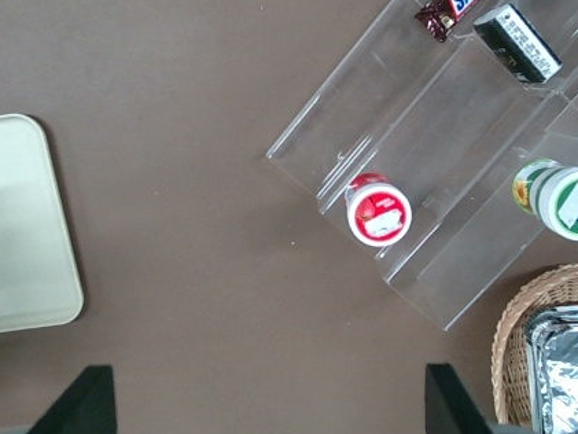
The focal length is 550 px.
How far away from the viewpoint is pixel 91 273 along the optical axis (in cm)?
64.5

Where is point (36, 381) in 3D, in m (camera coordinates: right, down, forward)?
(-0.303, 0.196, 0.685)

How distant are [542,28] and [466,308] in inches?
11.94

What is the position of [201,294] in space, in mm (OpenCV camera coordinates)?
(-102, 90, 644)

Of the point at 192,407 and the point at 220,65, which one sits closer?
the point at 220,65

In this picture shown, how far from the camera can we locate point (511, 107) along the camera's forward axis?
57.6cm

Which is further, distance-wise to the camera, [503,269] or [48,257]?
[48,257]

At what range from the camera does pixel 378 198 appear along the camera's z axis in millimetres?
416

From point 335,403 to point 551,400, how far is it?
0.239m

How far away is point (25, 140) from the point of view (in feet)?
1.993

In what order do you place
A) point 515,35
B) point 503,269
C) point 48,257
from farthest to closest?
point 48,257, point 503,269, point 515,35

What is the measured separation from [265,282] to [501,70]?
349mm

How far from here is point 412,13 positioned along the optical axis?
1.806 ft

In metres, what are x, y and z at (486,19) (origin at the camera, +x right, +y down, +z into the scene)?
(0.163, -0.163, 0.437)

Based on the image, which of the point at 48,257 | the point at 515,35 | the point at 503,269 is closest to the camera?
the point at 515,35

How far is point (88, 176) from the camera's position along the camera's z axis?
61.7cm

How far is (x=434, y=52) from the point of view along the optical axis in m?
0.562

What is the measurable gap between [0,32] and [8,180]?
16.1 cm

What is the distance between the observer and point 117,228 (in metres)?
0.630

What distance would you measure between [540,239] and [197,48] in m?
0.437

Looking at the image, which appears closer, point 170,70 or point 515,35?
point 515,35

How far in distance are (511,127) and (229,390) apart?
1.462ft

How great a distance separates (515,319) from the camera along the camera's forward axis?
0.593m
